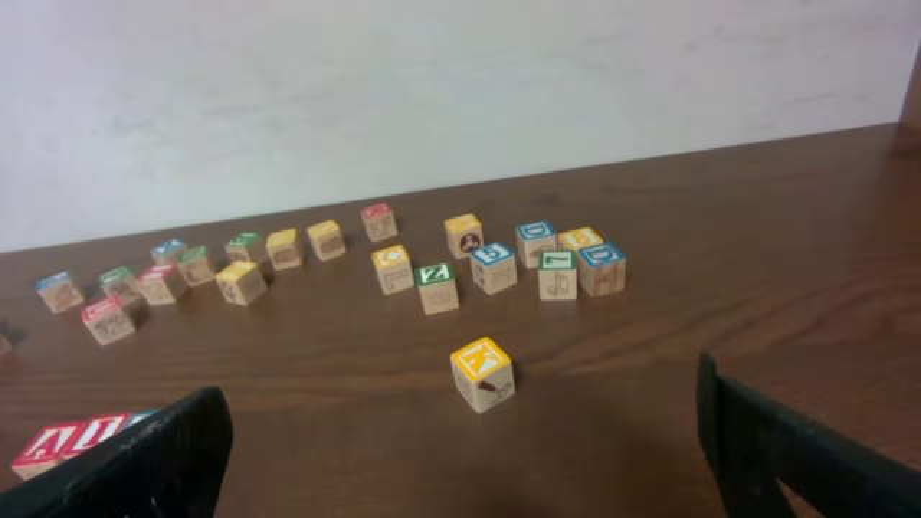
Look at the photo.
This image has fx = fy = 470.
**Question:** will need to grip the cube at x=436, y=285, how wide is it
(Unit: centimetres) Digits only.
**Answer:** 2.9

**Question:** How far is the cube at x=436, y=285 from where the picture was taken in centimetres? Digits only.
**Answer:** 38.2

